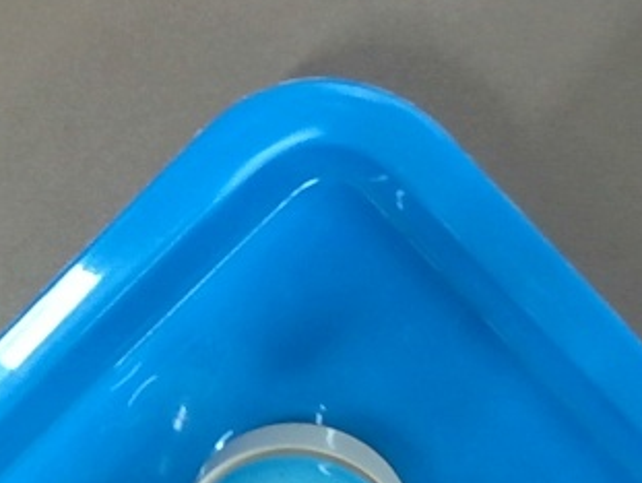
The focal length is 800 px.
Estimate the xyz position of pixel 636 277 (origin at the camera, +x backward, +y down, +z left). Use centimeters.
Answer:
(-19.9, 0.9, -8.0)

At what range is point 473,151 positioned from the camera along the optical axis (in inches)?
7.72

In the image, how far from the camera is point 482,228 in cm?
16.1

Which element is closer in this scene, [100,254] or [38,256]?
[100,254]

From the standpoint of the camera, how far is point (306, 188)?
198 millimetres

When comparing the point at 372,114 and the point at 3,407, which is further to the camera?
the point at 3,407

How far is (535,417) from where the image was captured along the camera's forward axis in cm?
20.5

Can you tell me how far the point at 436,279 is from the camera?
200 millimetres

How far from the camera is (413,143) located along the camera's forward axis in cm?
16.1

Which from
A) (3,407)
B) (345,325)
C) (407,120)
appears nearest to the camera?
(407,120)

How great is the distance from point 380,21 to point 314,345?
8.3 cm

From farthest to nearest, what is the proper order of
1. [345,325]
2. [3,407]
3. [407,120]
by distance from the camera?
[345,325] > [3,407] > [407,120]

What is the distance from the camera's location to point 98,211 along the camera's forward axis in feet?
0.680

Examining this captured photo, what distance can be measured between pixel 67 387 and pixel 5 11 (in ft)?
0.310

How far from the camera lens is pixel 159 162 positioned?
203 millimetres

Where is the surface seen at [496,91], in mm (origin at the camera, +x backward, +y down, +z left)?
(-193, -37, -43)

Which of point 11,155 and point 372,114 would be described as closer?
point 372,114

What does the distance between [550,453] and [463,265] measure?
6.4 cm

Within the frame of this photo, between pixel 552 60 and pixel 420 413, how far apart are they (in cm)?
9.5

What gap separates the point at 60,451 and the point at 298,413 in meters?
0.065

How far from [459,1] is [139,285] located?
0.329 ft

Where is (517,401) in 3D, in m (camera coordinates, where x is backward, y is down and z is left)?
(-0.205, 0.041, -0.051)

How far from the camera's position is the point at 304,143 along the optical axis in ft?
0.544
